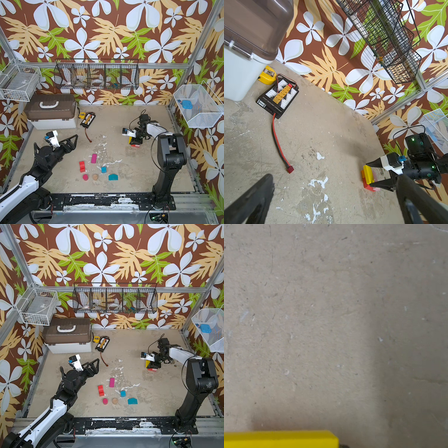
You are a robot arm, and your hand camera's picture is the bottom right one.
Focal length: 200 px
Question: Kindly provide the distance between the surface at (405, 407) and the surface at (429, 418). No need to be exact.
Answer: 0.02 m

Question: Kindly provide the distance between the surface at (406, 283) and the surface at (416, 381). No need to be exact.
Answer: 0.06 m

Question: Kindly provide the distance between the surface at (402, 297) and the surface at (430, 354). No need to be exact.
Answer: 0.04 m

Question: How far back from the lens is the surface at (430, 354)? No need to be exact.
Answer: 0.17 m

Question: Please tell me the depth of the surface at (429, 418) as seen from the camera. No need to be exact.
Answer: 0.16 m

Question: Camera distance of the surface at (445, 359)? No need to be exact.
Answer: 0.17 m

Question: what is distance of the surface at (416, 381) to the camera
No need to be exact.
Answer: 0.16 m

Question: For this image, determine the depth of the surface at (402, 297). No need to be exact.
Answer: 0.16 m

